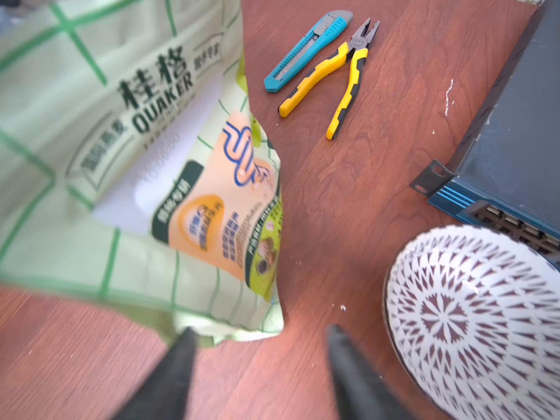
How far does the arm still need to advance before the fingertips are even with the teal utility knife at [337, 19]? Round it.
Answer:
Around 34 cm forward.
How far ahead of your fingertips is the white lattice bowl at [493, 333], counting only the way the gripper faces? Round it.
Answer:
Roughly 6 cm ahead of the tips.
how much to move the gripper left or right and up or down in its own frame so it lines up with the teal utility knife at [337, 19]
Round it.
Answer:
Shift 10 cm right and 16 cm up.
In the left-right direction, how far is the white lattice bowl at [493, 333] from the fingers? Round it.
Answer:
That's 17 cm right.
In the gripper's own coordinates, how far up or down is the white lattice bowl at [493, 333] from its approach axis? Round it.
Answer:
Go 7 cm down.
